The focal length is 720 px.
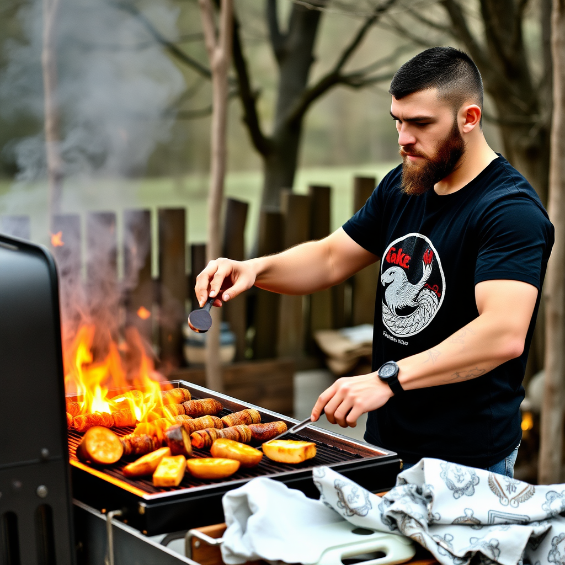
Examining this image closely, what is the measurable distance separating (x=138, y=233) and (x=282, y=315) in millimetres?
1278

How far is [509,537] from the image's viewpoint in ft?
4.56

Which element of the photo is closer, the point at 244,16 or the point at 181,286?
the point at 181,286

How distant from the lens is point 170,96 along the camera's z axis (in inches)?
232

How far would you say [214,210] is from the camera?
430 cm

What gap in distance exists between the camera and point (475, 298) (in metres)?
1.81

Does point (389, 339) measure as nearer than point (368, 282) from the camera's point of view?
Yes

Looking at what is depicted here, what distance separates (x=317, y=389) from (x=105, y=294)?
1860mm

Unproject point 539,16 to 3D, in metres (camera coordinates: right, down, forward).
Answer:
(1.83, -1.89, 5.15)

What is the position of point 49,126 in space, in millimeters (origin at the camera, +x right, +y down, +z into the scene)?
(-1457, -974, 4531)

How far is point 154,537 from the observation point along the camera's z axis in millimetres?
1518

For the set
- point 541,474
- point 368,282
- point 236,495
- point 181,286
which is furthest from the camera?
point 368,282

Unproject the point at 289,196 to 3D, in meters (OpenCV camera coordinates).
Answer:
(0.05, -0.62, 5.22)

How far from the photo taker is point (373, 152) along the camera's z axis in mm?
7281

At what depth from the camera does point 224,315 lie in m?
5.10

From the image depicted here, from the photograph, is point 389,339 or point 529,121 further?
point 529,121

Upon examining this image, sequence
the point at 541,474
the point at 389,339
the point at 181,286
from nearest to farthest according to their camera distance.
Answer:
the point at 389,339 → the point at 541,474 → the point at 181,286

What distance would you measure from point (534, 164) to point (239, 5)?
298 centimetres

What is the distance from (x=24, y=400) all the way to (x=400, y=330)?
1057 mm

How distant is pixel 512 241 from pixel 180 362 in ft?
11.2

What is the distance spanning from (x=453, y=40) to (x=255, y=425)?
5289mm

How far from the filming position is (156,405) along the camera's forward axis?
83.0 inches

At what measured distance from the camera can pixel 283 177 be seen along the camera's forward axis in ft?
19.5
